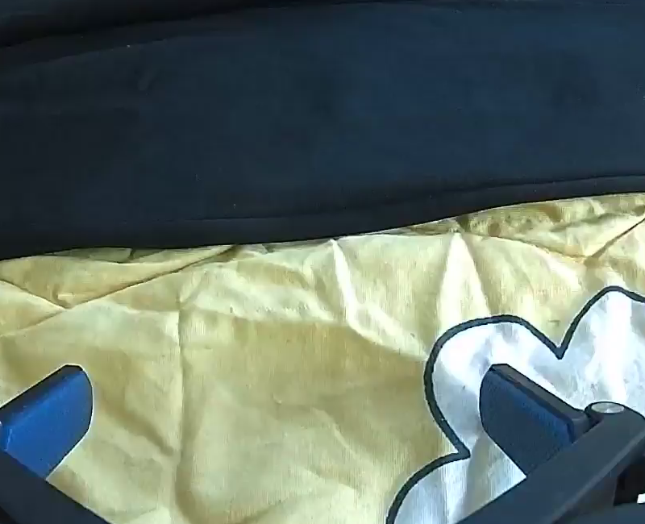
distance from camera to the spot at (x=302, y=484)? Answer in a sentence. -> The distance between the lens and the spot at (x=302, y=484) is 16.2 cm.
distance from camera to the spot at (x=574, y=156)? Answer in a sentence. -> The distance between the lens and the spot at (x=574, y=156) is 22.0 cm.
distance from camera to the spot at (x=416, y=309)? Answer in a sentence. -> The distance between the lens and the spot at (x=416, y=309) is 18.7 cm.
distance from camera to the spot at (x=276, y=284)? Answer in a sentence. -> The distance between the lens and the spot at (x=276, y=284) is 19.7 cm.
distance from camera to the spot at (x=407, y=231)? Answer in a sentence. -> The distance between the lens and the spot at (x=407, y=231) is 21.1 cm.
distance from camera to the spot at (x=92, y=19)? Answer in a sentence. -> The distance between the lens and the spot at (x=92, y=19) is 33.3 cm.
